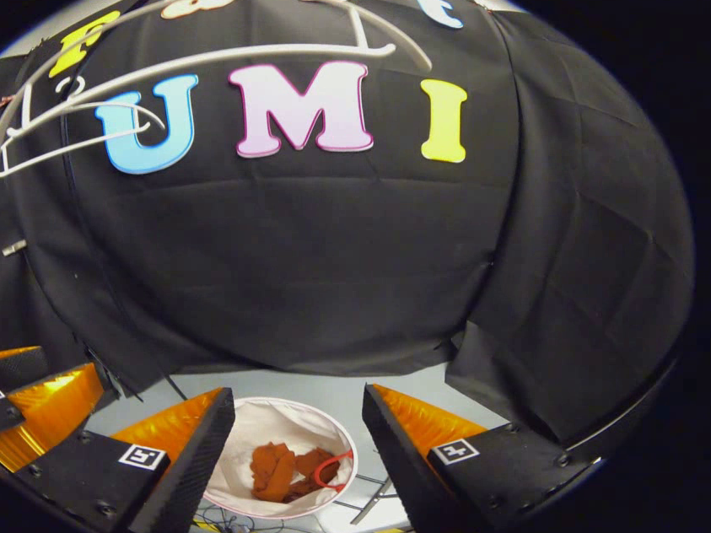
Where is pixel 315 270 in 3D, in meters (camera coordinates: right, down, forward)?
(-0.108, 0.012, 0.737)

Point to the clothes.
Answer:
[283,471]

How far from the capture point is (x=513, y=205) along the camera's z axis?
0.84m

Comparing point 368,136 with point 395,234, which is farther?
point 395,234

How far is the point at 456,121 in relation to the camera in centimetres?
63.5

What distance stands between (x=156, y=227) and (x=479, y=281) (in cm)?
111.3

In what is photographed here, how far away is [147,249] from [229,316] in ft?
1.12

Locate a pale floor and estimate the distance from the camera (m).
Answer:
(309, 386), 0.994 m

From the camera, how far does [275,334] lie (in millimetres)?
823

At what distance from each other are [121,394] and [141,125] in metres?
1.32

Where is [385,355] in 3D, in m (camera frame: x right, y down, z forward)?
(0.137, 0.405, 1.047)

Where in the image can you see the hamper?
(275, 420)

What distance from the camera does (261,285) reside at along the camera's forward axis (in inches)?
28.18

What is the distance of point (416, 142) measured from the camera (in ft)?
2.08

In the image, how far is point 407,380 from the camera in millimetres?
1117

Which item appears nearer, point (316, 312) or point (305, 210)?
point (305, 210)

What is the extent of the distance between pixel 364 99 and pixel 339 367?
1019mm

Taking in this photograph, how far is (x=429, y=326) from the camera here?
102.9 centimetres

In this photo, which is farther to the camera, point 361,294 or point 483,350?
point 483,350

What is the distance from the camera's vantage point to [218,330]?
765mm
